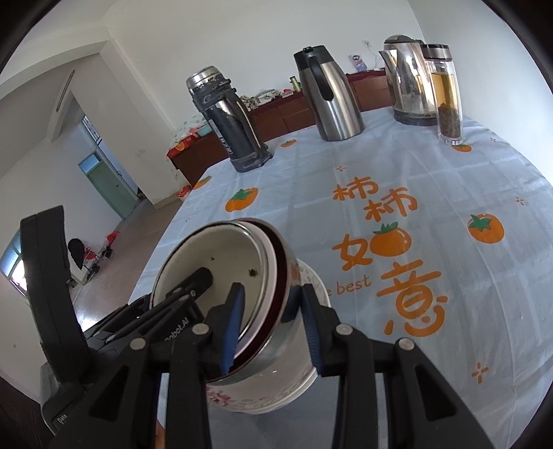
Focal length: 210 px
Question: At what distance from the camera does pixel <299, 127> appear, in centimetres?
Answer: around 201.0 centimeters

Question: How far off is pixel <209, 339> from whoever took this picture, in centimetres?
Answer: around 7.3 centimeters

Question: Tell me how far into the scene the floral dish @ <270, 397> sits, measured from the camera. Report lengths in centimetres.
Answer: around 13.9 centimeters

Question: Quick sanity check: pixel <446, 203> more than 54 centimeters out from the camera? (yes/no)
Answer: no

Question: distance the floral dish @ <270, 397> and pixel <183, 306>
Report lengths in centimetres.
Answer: around 10.9 centimeters

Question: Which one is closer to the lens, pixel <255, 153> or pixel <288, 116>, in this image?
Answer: pixel <255, 153>

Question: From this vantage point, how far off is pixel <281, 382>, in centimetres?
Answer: around 14.6 centimeters

